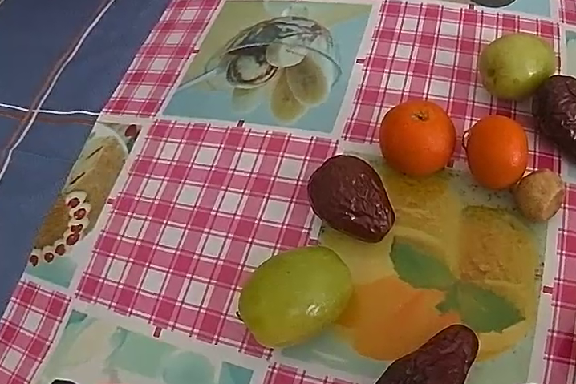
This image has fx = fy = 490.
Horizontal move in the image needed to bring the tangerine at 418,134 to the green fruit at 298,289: left.
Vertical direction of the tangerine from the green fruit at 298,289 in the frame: up
